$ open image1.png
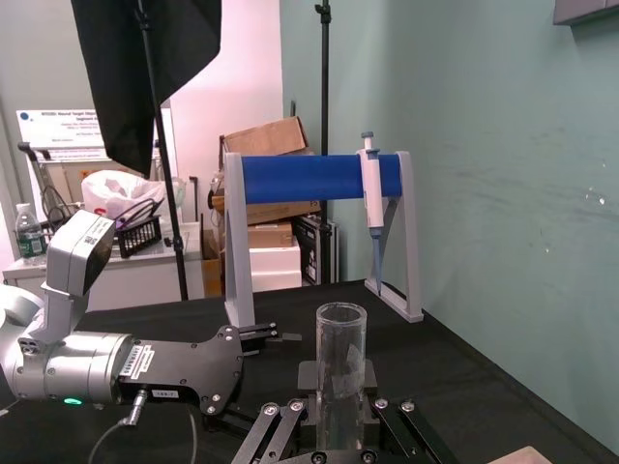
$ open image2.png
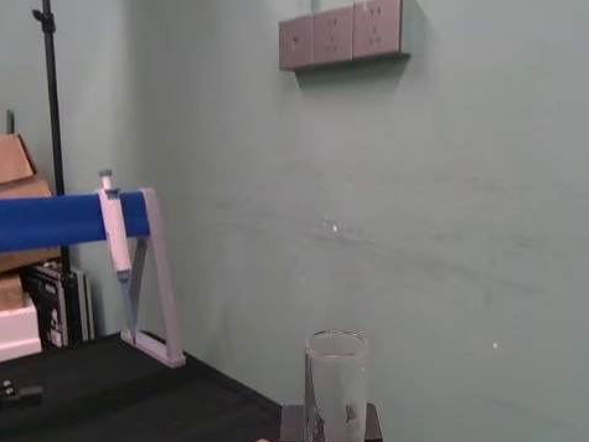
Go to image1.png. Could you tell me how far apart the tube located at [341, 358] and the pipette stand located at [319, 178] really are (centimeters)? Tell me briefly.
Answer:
45.6 cm or so.
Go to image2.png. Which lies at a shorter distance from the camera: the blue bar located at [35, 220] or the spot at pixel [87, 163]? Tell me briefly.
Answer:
The blue bar located at [35, 220], by the look of it.
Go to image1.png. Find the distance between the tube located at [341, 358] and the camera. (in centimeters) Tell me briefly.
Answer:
Looks like 14.2 cm.
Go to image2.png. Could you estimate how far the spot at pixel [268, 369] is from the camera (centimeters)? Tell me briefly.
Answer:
Around 110.7 cm.
